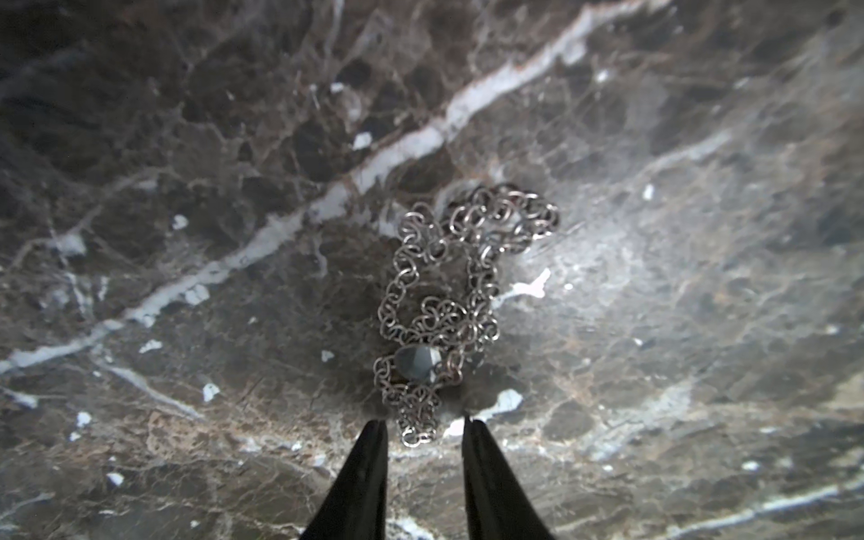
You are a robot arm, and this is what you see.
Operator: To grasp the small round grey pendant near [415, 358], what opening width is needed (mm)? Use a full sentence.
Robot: From the image, the width of the small round grey pendant near [415, 358] is estimated at 13 millimetres.
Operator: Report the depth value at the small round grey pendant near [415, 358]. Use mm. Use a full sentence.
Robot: The small round grey pendant near [415, 358] has a depth from the camera of 95 millimetres.
